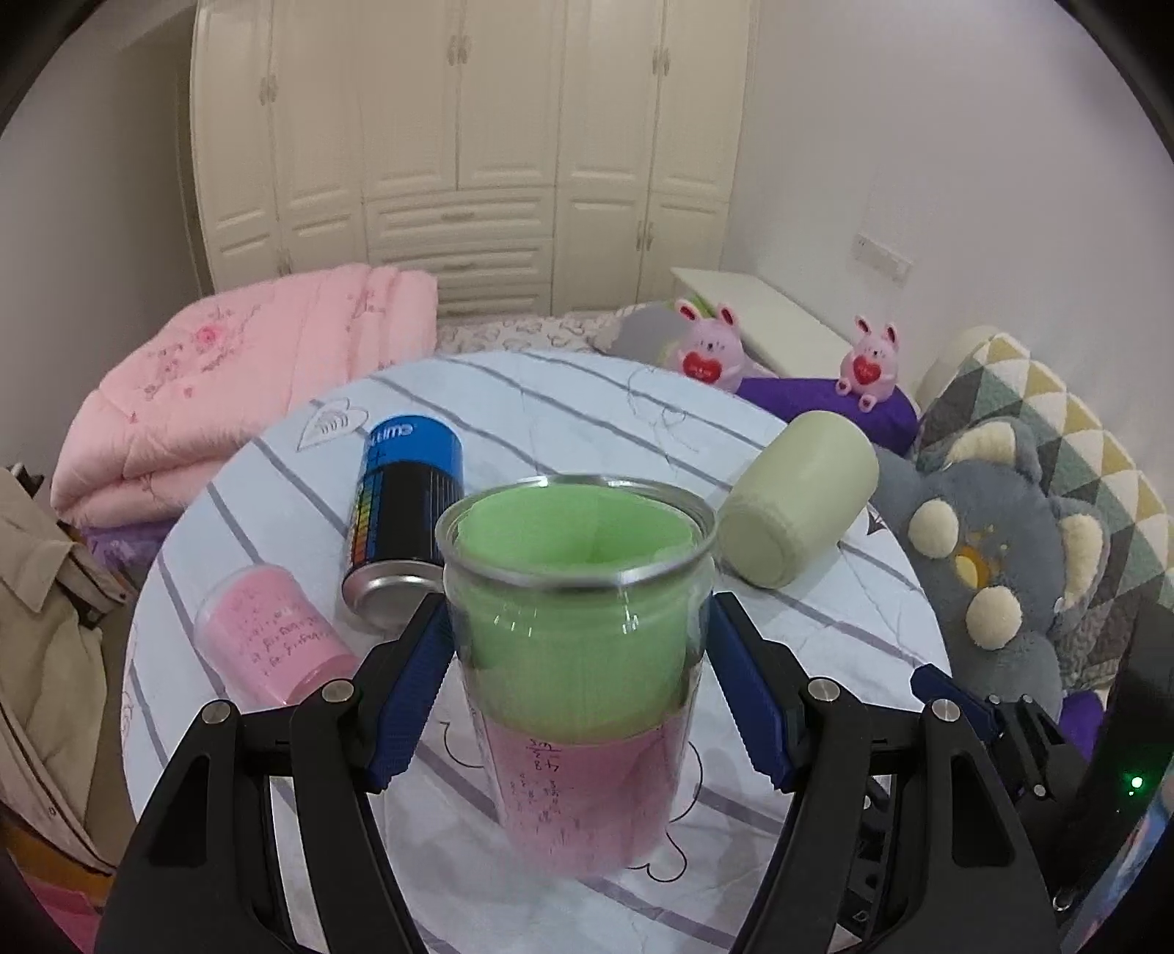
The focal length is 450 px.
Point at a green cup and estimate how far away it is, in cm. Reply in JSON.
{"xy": [577, 584], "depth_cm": 8.1}
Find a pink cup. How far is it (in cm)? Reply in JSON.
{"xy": [258, 630], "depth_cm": 15.0}
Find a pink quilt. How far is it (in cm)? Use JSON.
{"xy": [238, 359], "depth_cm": 75.4}
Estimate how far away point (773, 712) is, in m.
0.067
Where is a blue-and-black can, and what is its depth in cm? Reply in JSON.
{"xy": [409, 481], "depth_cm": 21.6}
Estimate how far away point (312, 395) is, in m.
0.711
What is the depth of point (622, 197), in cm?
160.8
